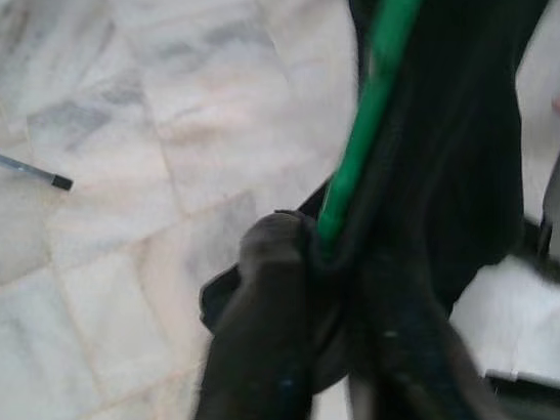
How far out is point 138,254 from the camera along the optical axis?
774 millimetres

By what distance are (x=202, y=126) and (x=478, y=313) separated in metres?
0.60

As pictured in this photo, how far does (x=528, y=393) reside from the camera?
0.883 ft

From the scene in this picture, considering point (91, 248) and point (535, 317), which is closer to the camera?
point (535, 317)

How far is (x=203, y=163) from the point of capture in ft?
2.62

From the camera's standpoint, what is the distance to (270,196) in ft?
2.48

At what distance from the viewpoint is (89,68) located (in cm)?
90.4

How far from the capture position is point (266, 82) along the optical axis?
82.0 centimetres

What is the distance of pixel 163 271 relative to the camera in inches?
29.76

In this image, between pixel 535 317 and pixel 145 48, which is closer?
pixel 535 317

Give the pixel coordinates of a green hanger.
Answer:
(371, 109)

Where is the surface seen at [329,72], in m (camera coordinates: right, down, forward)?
(0.095, -0.265, 0.801)

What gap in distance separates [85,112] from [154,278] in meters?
0.40

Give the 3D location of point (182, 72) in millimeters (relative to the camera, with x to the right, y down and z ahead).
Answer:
(-200, -283, 861)

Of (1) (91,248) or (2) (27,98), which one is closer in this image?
(1) (91,248)

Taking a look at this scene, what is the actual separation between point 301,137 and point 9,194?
2.018 ft

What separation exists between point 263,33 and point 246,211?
14.79 inches

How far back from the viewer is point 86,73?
90.3 cm
